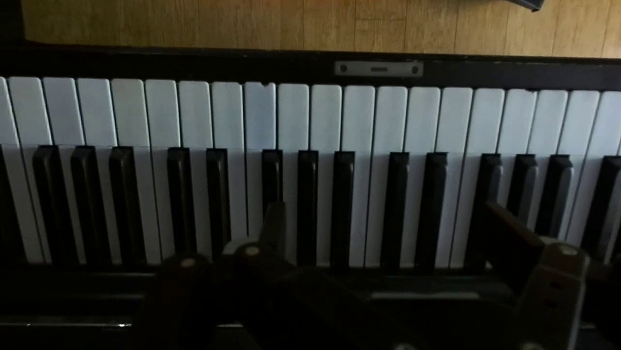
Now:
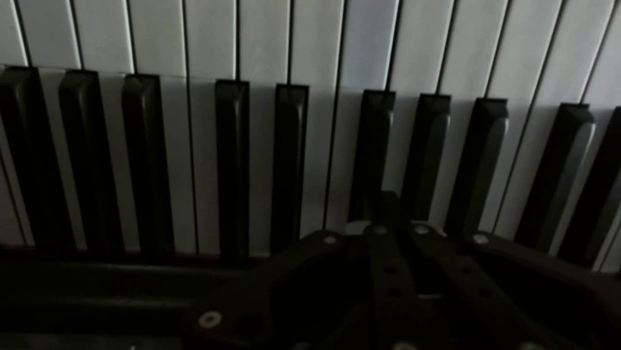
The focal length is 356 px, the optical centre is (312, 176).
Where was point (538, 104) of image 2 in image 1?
[376, 153]
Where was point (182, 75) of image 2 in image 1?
[147, 145]
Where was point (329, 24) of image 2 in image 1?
[235, 112]
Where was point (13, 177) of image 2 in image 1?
[39, 215]
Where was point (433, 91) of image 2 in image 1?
[306, 148]
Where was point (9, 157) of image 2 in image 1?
[37, 202]
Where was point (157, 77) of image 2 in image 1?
[131, 147]
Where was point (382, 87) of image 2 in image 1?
[273, 148]
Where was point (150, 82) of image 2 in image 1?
[127, 151]
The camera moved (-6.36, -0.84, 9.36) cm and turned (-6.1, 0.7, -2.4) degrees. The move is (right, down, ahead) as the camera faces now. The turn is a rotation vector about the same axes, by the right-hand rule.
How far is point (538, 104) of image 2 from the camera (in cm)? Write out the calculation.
In image 1: (376, 153)
Lens distortion: small
Corrected for the turn = (376, 153) rotated by (6.1, -0.7, 2.4) degrees = (374, 117)
Disparity in x = 374 - 538 = -164 px
Pixels from centre = 374 - 312 = 62 px
Depth = (focal length · move right - pixels from centre · move ahead) / disparity = (356 · (-6.36) - 62 · 9.36) / (-164) = (-2264.16 - 580.32) / (-164) = -2844.48 / (-164) = 17.3 cm
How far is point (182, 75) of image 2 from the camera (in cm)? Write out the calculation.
In image 1: (147, 145)
Lens distortion: small
Corrected for the turn = (147, 145) rotated by (6.1, -0.7, 2.4) degrees = (141, 99)
Disparity in x = 141 - 182 = -41 px
Pixels from centre = 141 - 312 = -171 px
Depth = (focal length · move right - pixels from centre · move ahead) / disparity = (356 · (-6.36) - (-171) · 9.36) / (-41) = (-2264.16 - (-1600.56)) / (-41) = -663.6 / (-41) = 16.2 cm
